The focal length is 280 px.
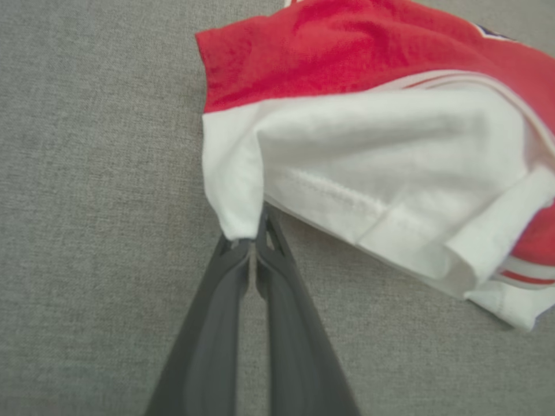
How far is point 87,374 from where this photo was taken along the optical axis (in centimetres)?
10.0

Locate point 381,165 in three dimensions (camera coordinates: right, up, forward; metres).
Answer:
(0.035, 0.014, 0.099)

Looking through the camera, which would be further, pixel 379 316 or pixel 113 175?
pixel 379 316

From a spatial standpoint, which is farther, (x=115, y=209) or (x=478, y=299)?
(x=478, y=299)

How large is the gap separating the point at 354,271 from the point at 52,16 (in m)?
0.21

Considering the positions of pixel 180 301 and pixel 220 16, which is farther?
pixel 220 16

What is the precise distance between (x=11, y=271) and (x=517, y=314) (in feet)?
0.78

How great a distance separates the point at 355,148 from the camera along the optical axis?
0.10m

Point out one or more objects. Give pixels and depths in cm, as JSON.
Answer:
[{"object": "white sleeve", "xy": [244, 191], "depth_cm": 8.7}]

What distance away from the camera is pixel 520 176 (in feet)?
0.31

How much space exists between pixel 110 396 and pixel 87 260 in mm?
54

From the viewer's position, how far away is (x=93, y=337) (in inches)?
4.04

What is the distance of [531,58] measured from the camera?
0.485 ft

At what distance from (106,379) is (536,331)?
22.7 cm

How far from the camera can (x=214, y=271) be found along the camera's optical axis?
74 millimetres

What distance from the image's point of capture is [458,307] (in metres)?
0.16

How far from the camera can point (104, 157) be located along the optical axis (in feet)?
0.39

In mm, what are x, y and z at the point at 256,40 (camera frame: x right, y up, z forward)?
(-9, 70, 114)
